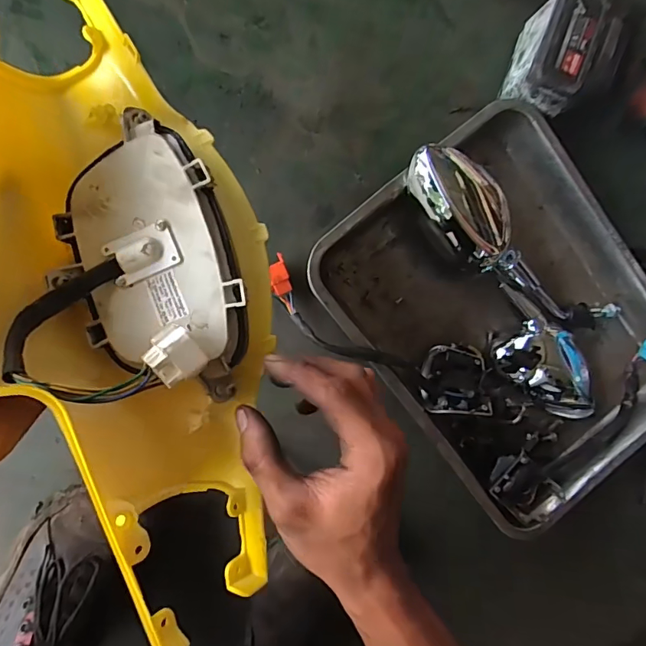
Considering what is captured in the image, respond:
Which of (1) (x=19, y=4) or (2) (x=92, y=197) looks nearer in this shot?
(2) (x=92, y=197)

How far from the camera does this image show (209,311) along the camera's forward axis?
0.872 ft

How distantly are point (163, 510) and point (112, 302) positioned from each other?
0.357 meters

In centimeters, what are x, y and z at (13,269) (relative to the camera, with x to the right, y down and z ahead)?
(-18.5, -3.2, 26.4)

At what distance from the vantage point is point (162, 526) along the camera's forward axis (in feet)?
1.716

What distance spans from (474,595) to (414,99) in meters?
0.573

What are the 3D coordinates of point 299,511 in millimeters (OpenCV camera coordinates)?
(-13, 100, 241)

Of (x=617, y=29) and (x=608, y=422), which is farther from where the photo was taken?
(x=608, y=422)

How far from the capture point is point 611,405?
1.784 ft

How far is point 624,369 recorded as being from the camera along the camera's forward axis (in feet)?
1.789

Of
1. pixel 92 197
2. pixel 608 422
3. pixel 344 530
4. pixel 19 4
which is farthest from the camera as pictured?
pixel 608 422

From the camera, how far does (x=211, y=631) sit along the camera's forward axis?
0.500 m

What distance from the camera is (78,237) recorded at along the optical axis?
27.0 cm

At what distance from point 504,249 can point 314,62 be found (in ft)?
0.898

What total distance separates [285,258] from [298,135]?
0.428 feet

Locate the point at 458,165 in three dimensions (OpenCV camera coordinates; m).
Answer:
(0.135, -0.157, 0.462)

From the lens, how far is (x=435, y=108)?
502 millimetres

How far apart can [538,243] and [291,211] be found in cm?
28.2

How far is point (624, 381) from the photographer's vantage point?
21.53 inches

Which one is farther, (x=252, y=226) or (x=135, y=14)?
(x=135, y=14)

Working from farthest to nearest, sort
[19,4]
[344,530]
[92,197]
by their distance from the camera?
[19,4] → [92,197] → [344,530]

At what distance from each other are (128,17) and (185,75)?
0.073 m

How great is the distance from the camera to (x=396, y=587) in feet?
0.854
